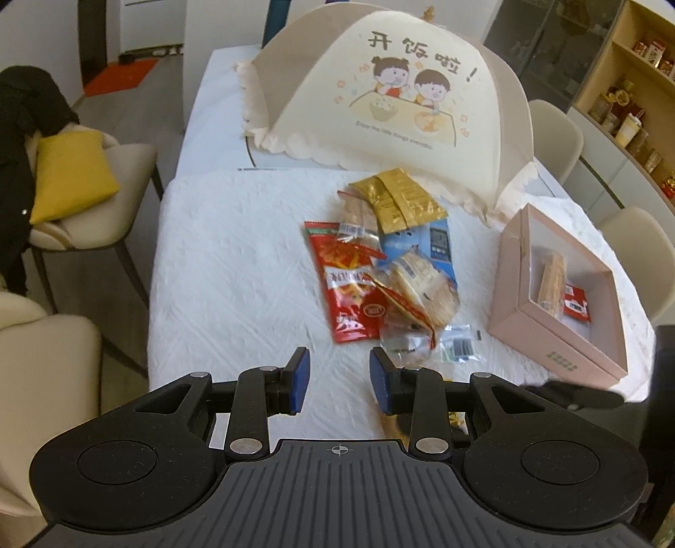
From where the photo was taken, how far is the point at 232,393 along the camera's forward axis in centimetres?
8.8

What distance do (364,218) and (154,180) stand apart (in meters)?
1.090

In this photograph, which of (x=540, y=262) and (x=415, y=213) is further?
(x=540, y=262)

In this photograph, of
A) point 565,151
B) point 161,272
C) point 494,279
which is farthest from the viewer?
point 565,151

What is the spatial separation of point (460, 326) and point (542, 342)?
0.323ft

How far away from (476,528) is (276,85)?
24.25 inches

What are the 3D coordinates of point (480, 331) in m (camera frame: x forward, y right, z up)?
(0.316, 0.154, -0.058)

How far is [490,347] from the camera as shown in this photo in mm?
306

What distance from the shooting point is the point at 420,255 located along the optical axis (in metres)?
0.308

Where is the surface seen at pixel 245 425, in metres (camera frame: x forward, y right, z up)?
(0.067, -0.022, -0.035)

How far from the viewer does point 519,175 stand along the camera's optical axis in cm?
55.8

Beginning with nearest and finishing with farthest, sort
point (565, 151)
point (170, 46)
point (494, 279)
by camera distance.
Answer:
point (494, 279), point (565, 151), point (170, 46)

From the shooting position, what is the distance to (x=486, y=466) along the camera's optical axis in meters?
0.052

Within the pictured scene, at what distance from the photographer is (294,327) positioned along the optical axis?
0.884ft

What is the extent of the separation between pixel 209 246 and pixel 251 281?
6.1 cm

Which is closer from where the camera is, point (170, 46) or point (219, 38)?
point (219, 38)

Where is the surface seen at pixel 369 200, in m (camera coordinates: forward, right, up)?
(0.362, 0.037, 0.092)

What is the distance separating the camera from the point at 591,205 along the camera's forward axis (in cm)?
108.7

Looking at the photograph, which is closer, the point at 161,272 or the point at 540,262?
the point at 161,272

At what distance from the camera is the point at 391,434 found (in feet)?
0.758

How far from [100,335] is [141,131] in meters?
1.754

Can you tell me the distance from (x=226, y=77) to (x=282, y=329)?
62.8 cm

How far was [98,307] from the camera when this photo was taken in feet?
3.220
